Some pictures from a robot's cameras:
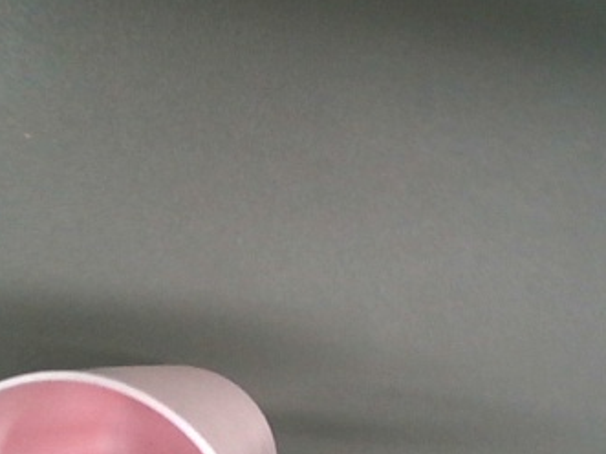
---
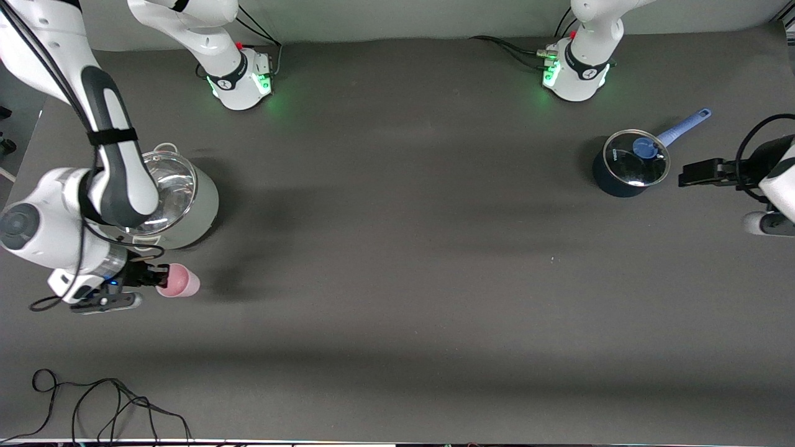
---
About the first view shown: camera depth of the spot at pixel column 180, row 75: 28.1 centimeters
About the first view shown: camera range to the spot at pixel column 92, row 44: 28.0 centimeters
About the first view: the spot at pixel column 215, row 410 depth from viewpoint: 16.1 centimeters
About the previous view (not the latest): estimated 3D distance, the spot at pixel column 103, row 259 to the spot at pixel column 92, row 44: 8.4 centimeters
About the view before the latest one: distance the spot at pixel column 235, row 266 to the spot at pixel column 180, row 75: 7.7 centimeters
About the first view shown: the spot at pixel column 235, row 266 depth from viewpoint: 28.3 centimeters
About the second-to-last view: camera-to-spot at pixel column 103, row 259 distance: 28.2 centimeters
